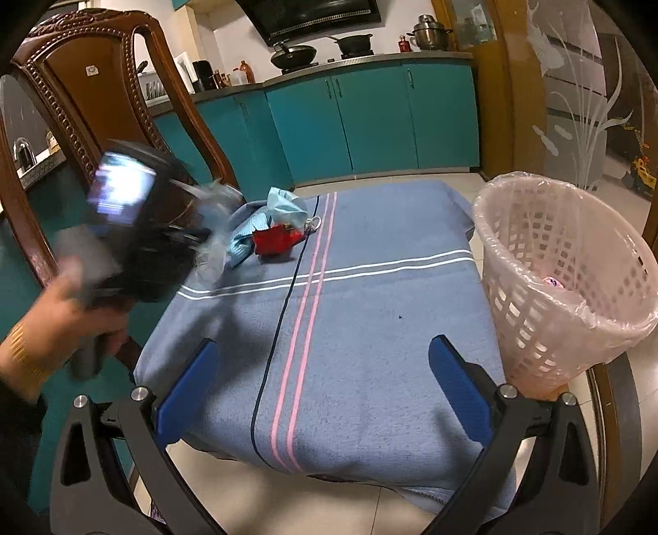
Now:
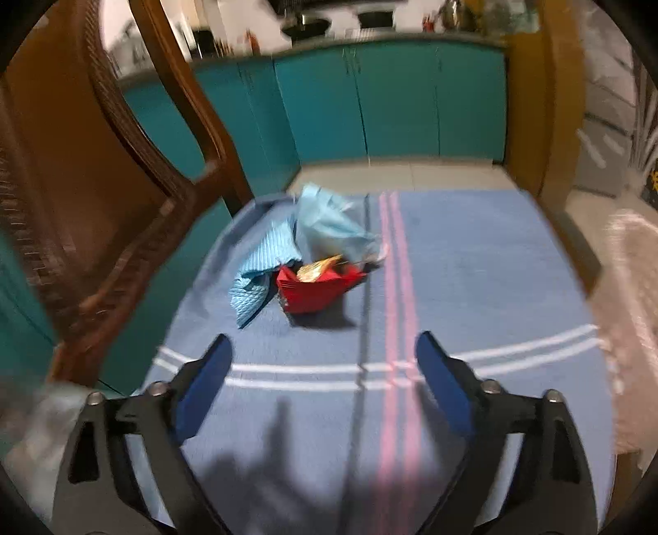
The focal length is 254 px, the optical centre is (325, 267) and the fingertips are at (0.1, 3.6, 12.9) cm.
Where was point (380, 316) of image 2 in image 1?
[311, 254]
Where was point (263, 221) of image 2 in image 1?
[251, 215]
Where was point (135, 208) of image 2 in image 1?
[172, 203]
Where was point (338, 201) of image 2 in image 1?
[289, 194]
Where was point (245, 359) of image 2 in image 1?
[232, 282]
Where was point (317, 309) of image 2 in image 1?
[275, 252]
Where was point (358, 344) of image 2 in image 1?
[295, 268]
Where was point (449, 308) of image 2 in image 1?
[349, 247]
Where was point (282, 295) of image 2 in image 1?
[255, 246]
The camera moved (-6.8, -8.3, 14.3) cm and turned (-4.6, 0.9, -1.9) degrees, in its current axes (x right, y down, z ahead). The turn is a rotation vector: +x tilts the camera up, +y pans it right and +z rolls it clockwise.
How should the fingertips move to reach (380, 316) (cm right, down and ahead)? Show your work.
Same point in image 1: (311, 254)
Lens distortion: small
Without the rotation = (311, 254) rotated by (4.6, -0.9, 1.9) degrees = (308, 233)
Shift in y = 233 - 316 = -83 px
Pixels from centre = 233 - 267 = -34 px
Depth = (focal length × move down - pixels from centre × move ahead) / shift = (254 × (-8.3) - (-34) × 14.3) / (-83) = (-2108.2 - (-486.2)) / (-83) = -1622 / (-83) = 19.5 cm
Right of the camera ≈ 4.4 cm
Down from the camera ≈ 3.9 cm
Offset = (right, down, depth) - fingertips = (4.4, 3.9, 19.5) - (0.1, 3.6, 12.9) = (4.3, 0.3, 6.6) cm
Is that point where the fingertips would close? no
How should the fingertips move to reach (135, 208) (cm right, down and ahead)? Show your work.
Same point in image 1: (172, 203)
Lens distortion: too large to triangulate
Estimated depth ≈ 18.1 cm
Right of the camera ≈ -17.5 cm
Down from the camera ≈ -5.4 cm
Offset = (right, down, depth) - fingertips = (-17.5, -5.4, 18.1) - (0.1, 3.6, 12.9) = (-17.6, -9.0, 5.2) cm
Is that point where the fingertips would close? no
